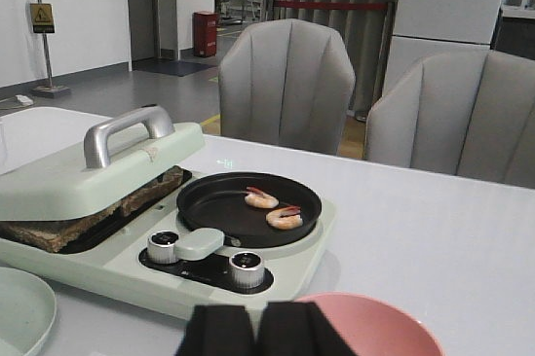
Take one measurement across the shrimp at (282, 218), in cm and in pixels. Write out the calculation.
True span ≈ 3.7 cm
Edges: (268, 222), (299, 215)
Span in pixels = √((299 - 268)² + (222 - 215)²) = 32 px
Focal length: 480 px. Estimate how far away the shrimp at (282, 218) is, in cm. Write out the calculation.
Distance from the camera = focal length × true span / span in pixels = 480 × 3.7 / 32 = 55.5 cm
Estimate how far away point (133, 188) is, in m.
0.485
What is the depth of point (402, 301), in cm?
51.9
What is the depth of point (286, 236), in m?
0.484
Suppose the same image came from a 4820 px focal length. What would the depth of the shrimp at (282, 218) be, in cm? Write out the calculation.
Distance from the camera = focal length × true span / span in pixels = 4820 × 3.7 / 32 = 557.3 cm
